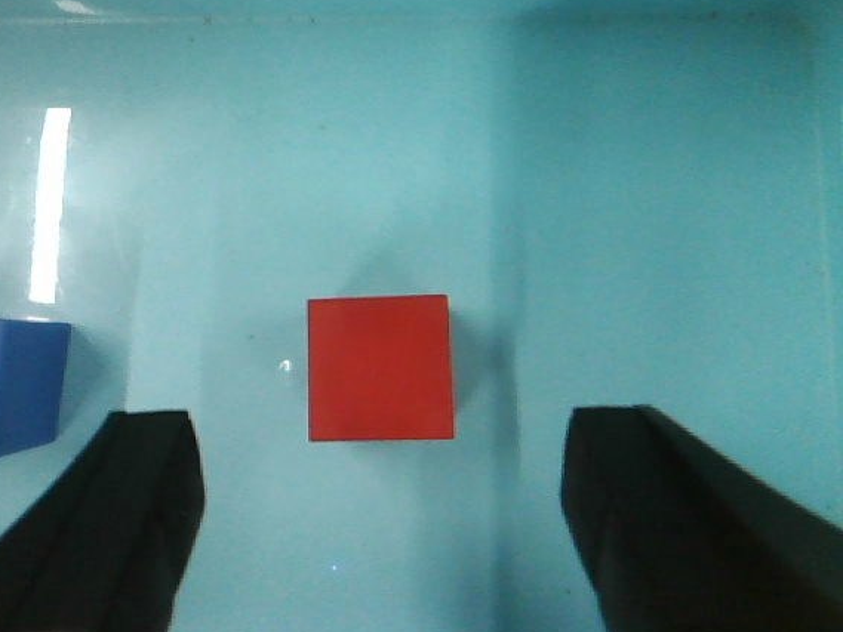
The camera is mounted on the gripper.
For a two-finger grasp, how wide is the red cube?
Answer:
Approximately 0.035 metres
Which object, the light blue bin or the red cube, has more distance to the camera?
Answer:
The light blue bin
